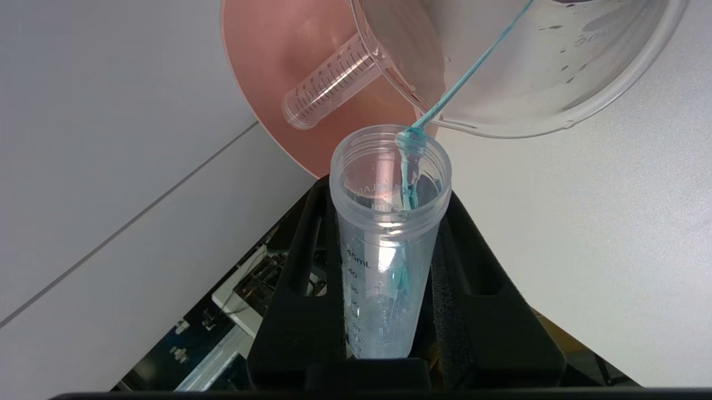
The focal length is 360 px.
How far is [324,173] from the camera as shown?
0.273m

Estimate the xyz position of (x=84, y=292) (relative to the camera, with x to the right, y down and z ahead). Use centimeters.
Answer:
(-27.3, 9.7, 36.2)

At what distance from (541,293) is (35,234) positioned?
1.416ft

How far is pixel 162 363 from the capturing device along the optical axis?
7.838 feet

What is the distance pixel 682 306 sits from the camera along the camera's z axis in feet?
0.797

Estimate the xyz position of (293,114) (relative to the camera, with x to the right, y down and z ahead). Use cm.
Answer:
(-4.2, -6.0, 25.7)

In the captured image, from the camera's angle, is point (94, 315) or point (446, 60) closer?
point (446, 60)

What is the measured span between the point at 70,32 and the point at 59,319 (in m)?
0.291

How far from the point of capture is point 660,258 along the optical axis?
0.228 metres

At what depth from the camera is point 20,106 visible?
0.215 m

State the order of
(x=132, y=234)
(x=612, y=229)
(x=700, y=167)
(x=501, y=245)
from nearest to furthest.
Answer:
(x=700, y=167) < (x=612, y=229) < (x=501, y=245) < (x=132, y=234)

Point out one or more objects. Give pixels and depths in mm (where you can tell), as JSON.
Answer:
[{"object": "bowl", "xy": [277, 60], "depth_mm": 258}, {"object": "empty tube", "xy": [328, 88], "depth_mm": 232}, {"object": "beaker", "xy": [523, 72]}]

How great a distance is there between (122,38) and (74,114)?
0.062 metres

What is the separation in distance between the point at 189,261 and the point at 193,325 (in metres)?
2.337

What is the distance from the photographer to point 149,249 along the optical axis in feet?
1.352

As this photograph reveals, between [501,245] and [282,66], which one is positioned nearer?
[282,66]

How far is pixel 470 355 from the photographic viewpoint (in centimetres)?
6.6

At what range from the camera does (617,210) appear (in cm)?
22.5
